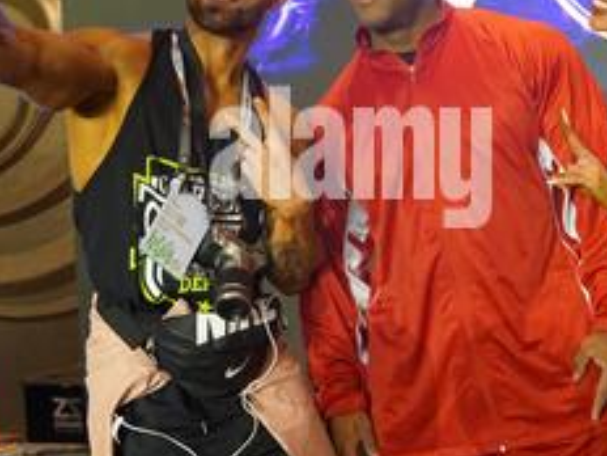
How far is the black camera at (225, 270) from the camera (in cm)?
168.9
